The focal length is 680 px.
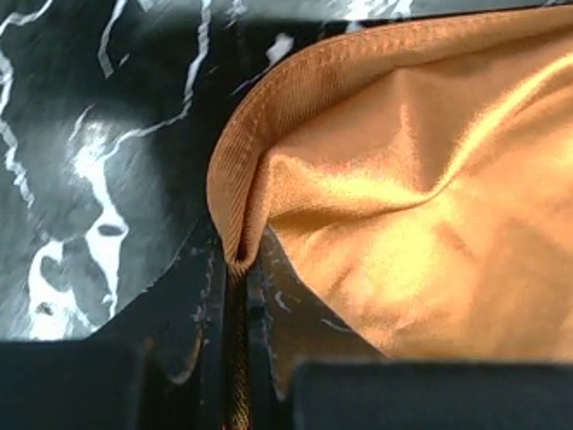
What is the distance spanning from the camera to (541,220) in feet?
0.715

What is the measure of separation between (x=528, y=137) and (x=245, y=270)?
0.107 meters

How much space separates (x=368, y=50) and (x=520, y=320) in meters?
0.126

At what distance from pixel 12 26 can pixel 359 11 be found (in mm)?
84

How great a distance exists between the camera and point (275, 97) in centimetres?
15.1

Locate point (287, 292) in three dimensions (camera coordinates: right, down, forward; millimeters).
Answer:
(0, 12, 111)

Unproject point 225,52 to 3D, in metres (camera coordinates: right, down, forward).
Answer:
(-0.015, -0.040, 0.161)

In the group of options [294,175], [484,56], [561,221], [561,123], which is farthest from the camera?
[561,221]

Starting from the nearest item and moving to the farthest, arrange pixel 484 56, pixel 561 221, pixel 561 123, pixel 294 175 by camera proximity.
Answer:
pixel 294 175, pixel 484 56, pixel 561 123, pixel 561 221

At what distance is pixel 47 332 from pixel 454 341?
133 mm

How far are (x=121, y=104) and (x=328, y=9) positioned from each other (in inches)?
2.22

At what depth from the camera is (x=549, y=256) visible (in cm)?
23.1

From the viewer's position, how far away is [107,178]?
0.557 ft

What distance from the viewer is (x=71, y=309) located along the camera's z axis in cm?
19.0

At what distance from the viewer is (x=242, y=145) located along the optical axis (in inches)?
5.48

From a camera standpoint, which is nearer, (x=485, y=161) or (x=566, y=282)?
(x=485, y=161)

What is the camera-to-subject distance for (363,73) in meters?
0.165

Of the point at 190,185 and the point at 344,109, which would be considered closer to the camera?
the point at 344,109

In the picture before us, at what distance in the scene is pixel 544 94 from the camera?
0.188 metres

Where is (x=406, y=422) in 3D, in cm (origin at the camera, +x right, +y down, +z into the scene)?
(0.7, 1.3, 4.3)

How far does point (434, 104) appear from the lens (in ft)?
0.553

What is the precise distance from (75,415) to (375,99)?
0.424 ft
